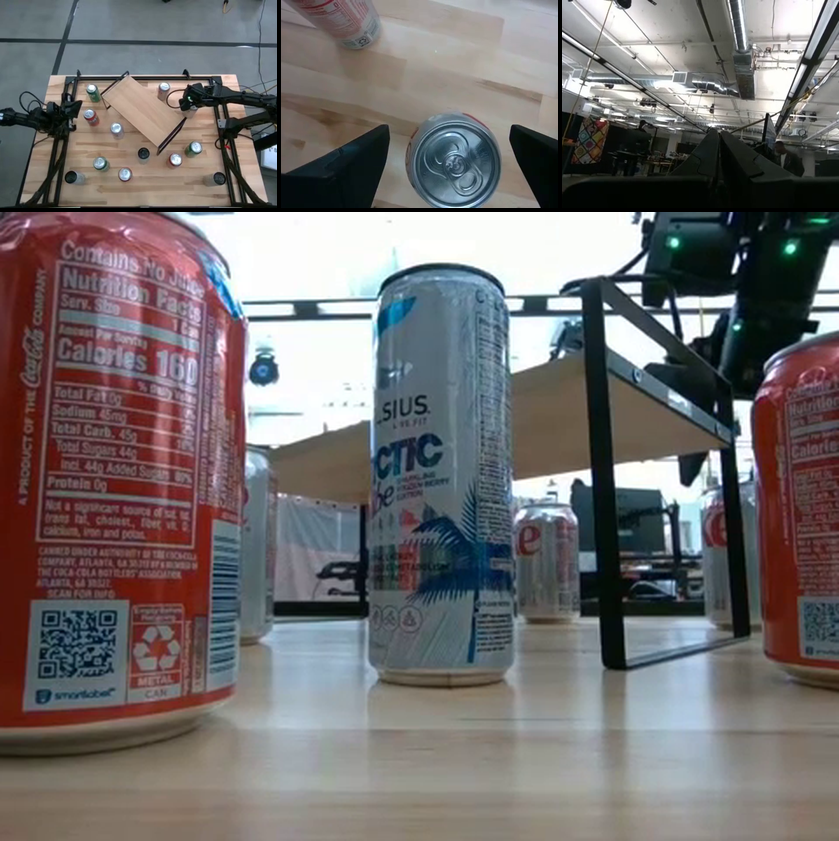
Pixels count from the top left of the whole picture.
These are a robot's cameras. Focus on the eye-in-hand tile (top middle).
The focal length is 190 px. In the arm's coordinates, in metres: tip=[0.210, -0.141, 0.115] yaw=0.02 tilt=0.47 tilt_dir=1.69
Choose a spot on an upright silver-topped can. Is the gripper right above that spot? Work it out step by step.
Upright silver-topped can: at (452, 162)
Spot straight below the gripper: (454, 133)
Offset right in the picture ≈ -0.001 m
Offset up in the picture ≈ -0.016 m
Picture right, in the arm's axes = (cos(yaw), sin(yaw)) = (cos(0.02), sin(0.02)) = (1.000, 0.020)
Picture up, in the arm's axes = (-sin(yaw), cos(yaw)) = (-0.020, 1.000)
Move = offset right × picture right + offset up × picture up = -0.001 × (1.000, 0.020) + (-0.016) × (-0.020, 1.000) = (-0.001, -0.016) m
New position = tip + move = (0.210, -0.141) + (-0.001, -0.016) = (0.209, -0.157) m
Length of the move = √((-0.001)² + (-0.016)²) = 0.016 m
Lined up (within 0.02 m)? 0.016 < 0.02, so yes
